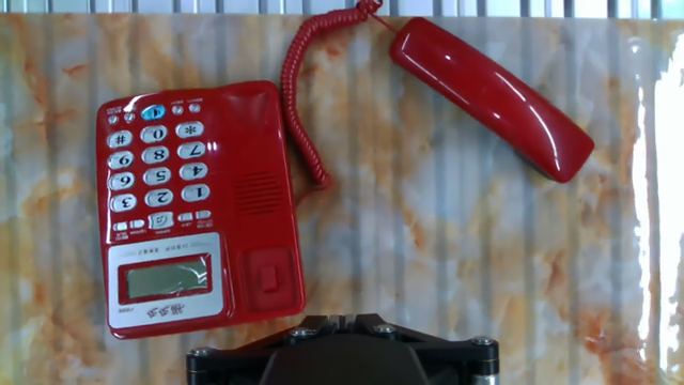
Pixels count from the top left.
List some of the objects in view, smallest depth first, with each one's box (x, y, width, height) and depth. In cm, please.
- red telephone handset: [96, 81, 209, 258], 40.3 cm
- red telephone handset: [281, 0, 313, 183], 40.3 cm
- red coiled cord: [280, 0, 112, 189], 43.1 cm

